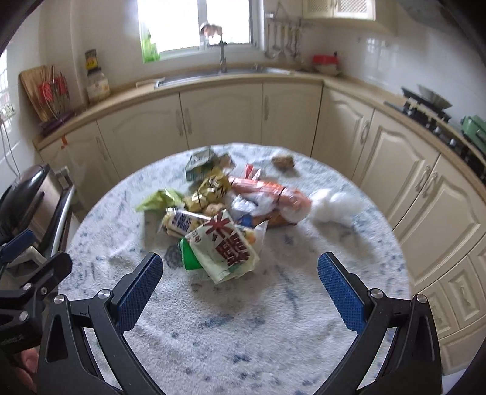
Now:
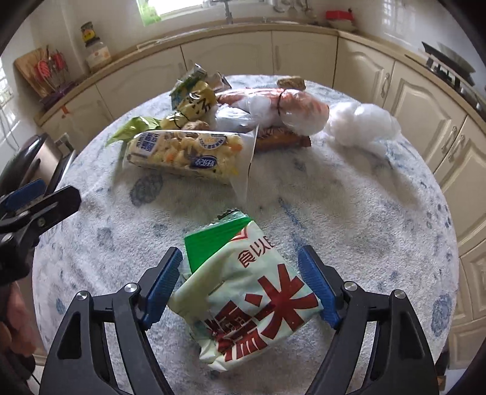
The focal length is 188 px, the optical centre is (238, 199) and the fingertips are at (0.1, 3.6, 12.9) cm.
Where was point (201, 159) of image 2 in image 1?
[226, 246]
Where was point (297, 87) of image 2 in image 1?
[287, 166]
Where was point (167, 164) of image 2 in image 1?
[201, 245]
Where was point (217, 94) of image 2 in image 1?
[230, 180]
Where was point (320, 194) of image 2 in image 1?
[302, 260]
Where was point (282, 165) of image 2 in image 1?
[277, 240]
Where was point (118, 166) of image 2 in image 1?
[146, 230]
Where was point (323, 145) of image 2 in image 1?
[306, 222]
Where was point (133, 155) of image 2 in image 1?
[169, 230]
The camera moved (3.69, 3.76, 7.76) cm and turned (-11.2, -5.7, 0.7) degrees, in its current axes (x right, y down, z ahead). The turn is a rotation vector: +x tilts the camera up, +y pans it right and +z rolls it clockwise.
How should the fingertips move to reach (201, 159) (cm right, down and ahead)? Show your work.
In image 1: (226, 246)
Lens distortion: small
Without the rotation = (226, 246) rotated by (11.2, 5.7, -0.7) degrees = (245, 208)
Disparity in y = 208 - 159 = 49 px
Pixels from centre = 208 - 199 = 9 px
Depth = (focal length * move down - pixels from centre * move ahead) / disparity = (188 * 3.76 - 9 * 7.76) / 49 = (706.88 - 69.84) / 49 = 637.04 / 49 = 13.0 cm
Right of the camera: about -2.7 cm
Down from the camera: about -2.9 cm
From the fingertips = (right, down, depth) - fingertips = (-2.7, -2.9, 13.0) - (0.1, 3.6, 12.9) = (-2.8, -6.5, 0.1) cm
Between the fingers? no
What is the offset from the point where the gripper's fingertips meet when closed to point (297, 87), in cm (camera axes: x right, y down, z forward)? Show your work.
In image 1: (287, 166)
Lens distortion: too large to triangulate
Estimated depth: about 23.3 cm
Right of the camera: about 8.7 cm
Down from the camera: about -16.7 cm
From the fingertips = (right, down, depth) - fingertips = (8.7, -16.7, 23.3) - (0.1, 3.6, 12.9) = (8.6, -20.3, 10.4) cm
Between the fingers? no
